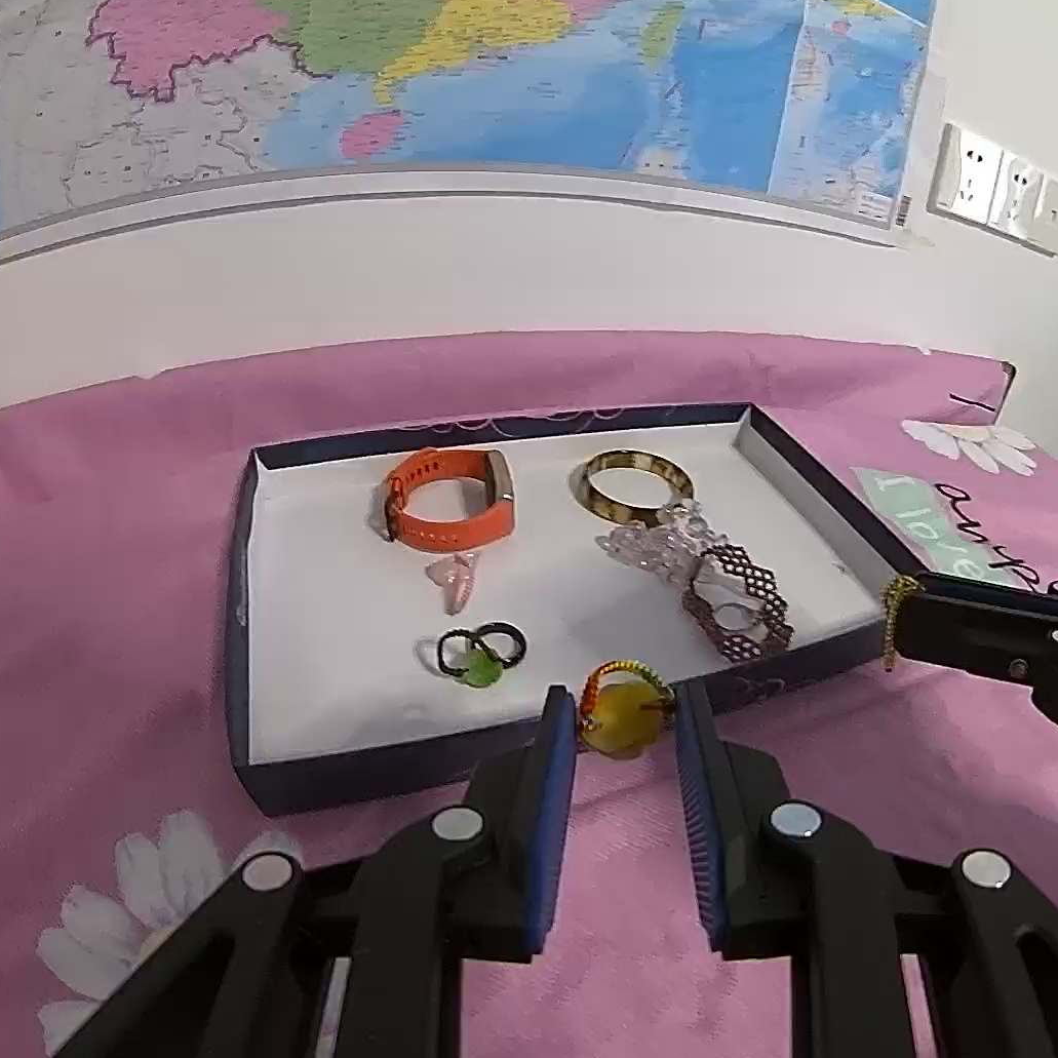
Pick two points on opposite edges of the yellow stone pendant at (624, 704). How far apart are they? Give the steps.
Physical span ≈ 2.0 cm
Edges: (600, 752), (644, 665)
Span in pixels = sqrt((644 - 600)^2 + (752 - 665)^2) = 97 px
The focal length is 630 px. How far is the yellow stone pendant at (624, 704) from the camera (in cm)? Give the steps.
Distance = focal length * physical span / span in pixels = 630 * 2.0 / 97 = 13.0 cm
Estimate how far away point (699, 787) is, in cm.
8.9
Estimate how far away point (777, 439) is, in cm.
37.3
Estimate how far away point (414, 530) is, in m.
0.272
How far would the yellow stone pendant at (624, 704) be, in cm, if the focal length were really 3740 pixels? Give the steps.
Distance = focal length * physical span / span in pixels = 3740 * 2.0 / 97 = 77.1 cm
